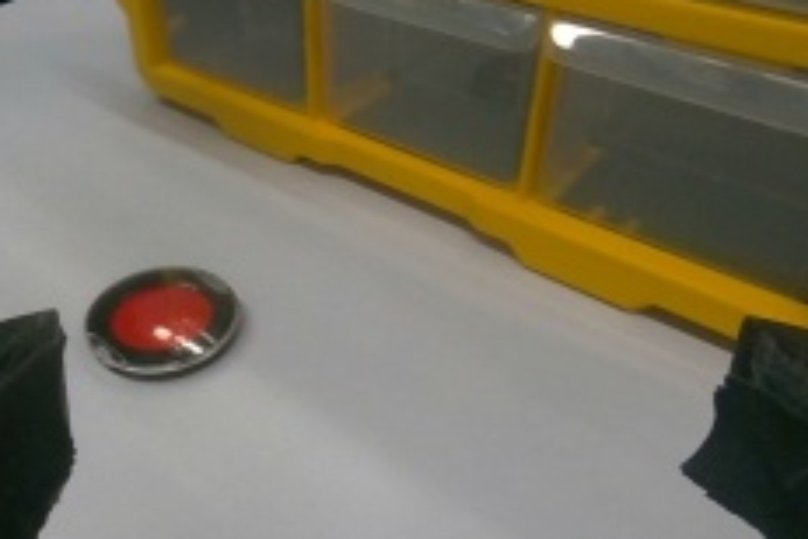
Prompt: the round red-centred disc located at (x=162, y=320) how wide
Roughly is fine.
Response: 6 cm.

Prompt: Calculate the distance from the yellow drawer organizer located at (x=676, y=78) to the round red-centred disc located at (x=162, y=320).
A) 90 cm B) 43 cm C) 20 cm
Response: C)

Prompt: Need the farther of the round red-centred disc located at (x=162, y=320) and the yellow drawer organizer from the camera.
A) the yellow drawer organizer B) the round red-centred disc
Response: B)

